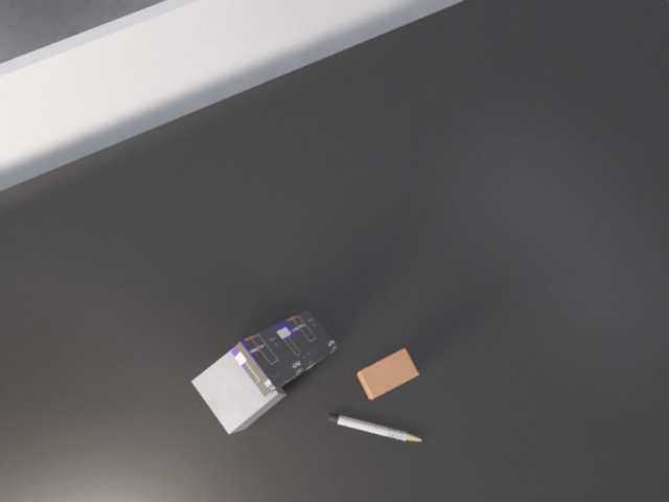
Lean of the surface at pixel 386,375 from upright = 90 deg
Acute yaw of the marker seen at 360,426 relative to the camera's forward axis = 75 deg
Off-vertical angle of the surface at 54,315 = 90 deg
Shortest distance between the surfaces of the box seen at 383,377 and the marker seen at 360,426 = 3 cm
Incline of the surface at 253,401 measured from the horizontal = 0 deg
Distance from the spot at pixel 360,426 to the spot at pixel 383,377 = 10 cm
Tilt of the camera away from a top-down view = 16 deg
